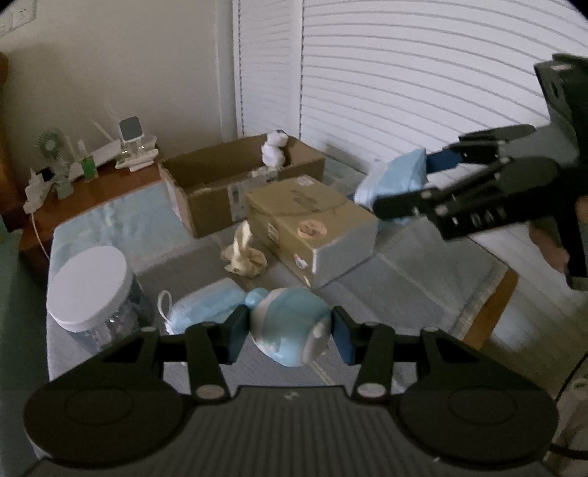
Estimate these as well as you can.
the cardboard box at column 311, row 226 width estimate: 14.2 cm
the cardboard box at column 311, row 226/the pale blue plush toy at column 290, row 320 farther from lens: the cardboard box
